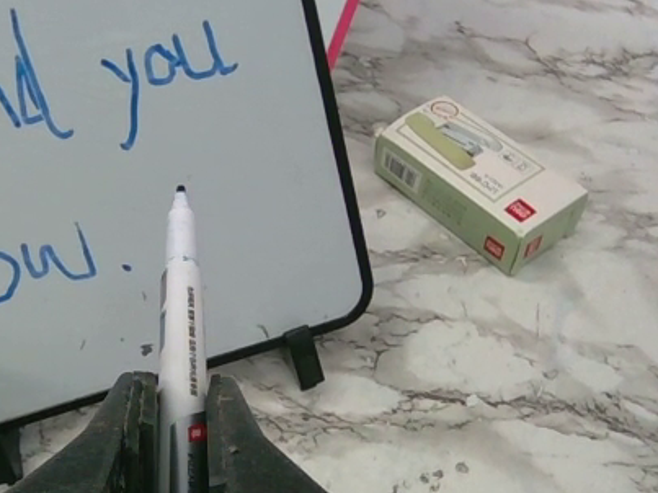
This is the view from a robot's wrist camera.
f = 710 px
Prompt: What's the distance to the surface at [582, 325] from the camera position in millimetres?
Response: 402 mm

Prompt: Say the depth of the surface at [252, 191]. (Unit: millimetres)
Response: 330 mm

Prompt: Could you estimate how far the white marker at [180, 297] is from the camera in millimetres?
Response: 157 mm

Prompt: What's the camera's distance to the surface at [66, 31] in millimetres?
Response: 290 mm

